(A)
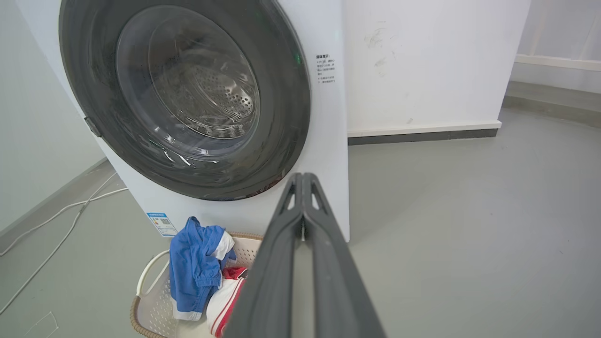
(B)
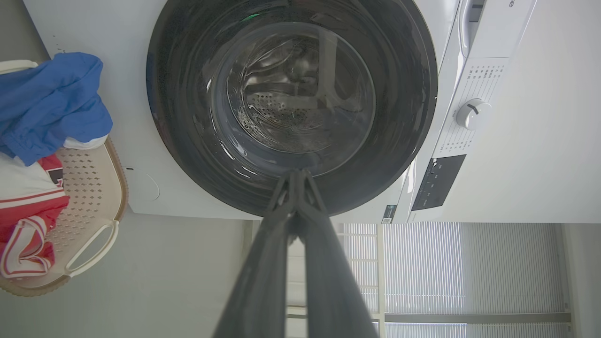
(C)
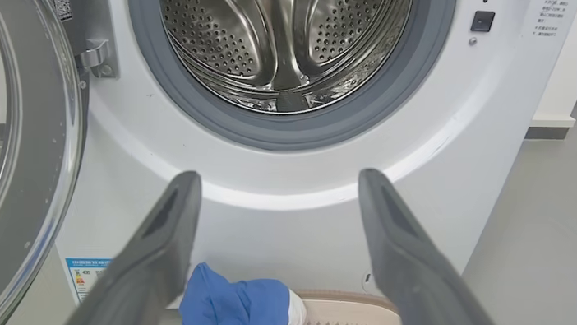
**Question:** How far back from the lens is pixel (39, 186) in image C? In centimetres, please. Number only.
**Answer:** 30.1

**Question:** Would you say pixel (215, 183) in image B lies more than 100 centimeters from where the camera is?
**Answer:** no

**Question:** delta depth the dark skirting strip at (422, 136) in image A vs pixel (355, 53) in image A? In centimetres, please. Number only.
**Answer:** 14.8

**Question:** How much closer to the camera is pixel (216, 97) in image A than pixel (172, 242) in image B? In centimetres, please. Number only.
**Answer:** 39.3

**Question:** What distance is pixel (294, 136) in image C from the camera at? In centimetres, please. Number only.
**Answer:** 50.4

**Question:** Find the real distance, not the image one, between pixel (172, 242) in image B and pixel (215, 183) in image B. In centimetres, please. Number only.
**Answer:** 56.3

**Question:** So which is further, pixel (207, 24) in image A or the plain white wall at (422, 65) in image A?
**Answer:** plain white wall at (422, 65) in image A

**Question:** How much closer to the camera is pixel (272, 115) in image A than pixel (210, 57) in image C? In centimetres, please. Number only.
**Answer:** 38.3

